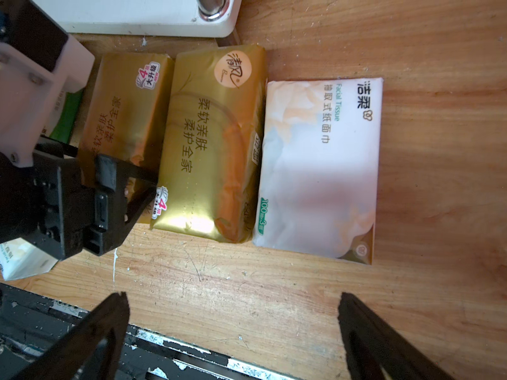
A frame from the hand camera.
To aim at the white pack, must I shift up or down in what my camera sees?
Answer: Up
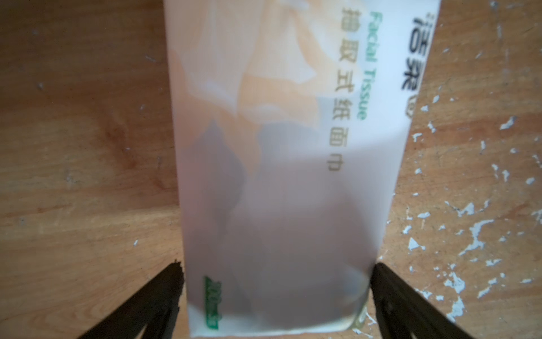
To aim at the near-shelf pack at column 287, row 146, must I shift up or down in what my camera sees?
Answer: Up
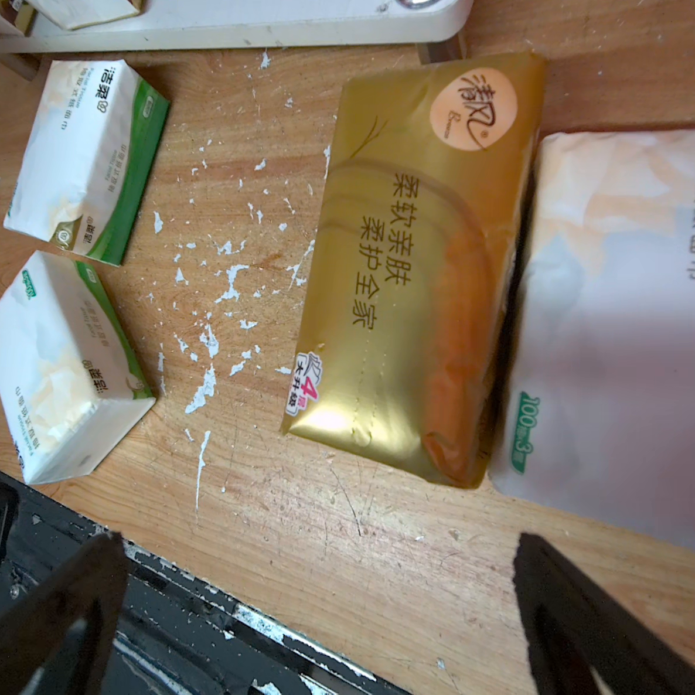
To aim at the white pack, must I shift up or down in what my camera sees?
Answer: Up
